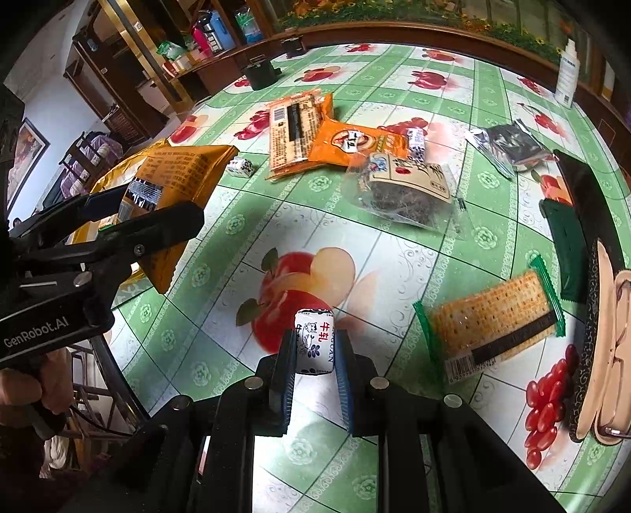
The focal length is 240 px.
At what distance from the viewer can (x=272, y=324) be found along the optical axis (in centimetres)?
16.8

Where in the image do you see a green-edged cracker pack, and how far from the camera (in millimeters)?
(494, 322), 111 millimeters

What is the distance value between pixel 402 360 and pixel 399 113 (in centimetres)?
27.3

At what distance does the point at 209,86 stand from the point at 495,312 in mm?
2004

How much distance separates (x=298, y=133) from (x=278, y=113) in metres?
0.049

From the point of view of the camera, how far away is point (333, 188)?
0.698 feet

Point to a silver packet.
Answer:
(509,148)

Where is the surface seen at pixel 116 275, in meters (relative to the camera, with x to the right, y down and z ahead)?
(-0.072, 0.005, 0.066)

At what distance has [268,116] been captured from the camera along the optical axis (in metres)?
0.322

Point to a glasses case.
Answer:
(608, 344)

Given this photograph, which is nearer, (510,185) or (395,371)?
(395,371)

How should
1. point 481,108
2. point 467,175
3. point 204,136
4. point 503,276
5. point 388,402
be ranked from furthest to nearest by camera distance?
1. point 204,136
2. point 481,108
3. point 467,175
4. point 503,276
5. point 388,402

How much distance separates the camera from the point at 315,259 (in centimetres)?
18.4

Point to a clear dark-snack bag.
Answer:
(407, 188)

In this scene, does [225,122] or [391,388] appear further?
[225,122]

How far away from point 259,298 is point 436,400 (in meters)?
0.143

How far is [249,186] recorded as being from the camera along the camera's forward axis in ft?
0.809

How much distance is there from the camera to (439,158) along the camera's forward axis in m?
0.201

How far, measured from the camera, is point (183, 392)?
0.156 meters

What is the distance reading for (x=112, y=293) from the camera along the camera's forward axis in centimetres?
6.1

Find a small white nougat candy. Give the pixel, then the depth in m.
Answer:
(315, 344), 0.114 m

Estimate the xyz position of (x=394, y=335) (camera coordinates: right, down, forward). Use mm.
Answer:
(50, 50, 143)
